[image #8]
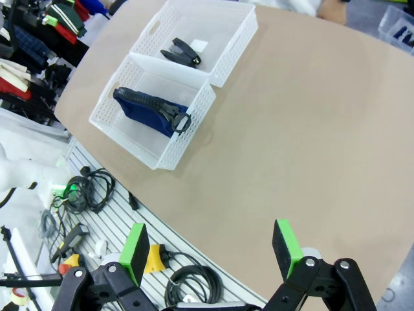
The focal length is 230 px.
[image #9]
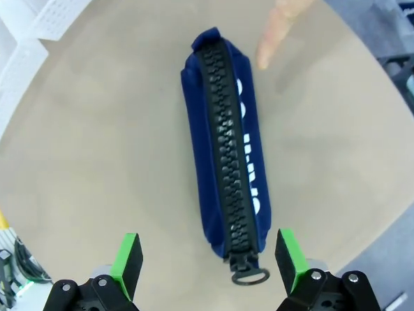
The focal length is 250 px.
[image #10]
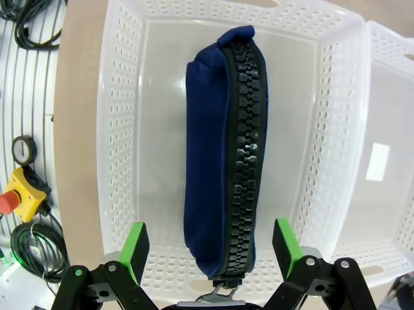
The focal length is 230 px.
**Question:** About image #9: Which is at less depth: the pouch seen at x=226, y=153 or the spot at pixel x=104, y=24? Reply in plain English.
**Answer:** Going with the pouch seen at x=226, y=153.

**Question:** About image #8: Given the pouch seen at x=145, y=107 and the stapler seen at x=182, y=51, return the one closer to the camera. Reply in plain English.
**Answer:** The pouch, it seems.

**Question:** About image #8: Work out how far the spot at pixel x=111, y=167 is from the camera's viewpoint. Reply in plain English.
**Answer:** Close to 0.601 meters.

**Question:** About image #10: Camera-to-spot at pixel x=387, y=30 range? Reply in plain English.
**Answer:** Somewhere near 0.149 meters.

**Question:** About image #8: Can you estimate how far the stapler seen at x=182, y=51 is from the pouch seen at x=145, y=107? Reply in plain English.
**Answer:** 0.223 meters or so.

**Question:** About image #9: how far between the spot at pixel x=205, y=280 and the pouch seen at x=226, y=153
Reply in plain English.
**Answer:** It comes to 0.212 meters.

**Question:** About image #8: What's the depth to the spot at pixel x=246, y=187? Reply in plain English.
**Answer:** Looks like 0.440 meters.

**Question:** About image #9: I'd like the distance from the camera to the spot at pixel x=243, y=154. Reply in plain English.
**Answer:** 0.196 meters or so.

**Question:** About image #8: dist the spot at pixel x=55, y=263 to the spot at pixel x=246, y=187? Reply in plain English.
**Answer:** It comes to 0.882 meters.

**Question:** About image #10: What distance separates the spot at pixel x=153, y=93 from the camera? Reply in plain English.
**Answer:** It's 0.228 meters away.

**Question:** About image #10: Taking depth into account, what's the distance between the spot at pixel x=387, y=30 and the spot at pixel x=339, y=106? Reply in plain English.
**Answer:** It's about 0.097 meters.

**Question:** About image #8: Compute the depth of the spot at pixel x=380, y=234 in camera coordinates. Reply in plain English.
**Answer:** Depth: 0.317 meters.

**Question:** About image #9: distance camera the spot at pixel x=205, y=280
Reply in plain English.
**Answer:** It's roughly 0.318 meters from the lens.

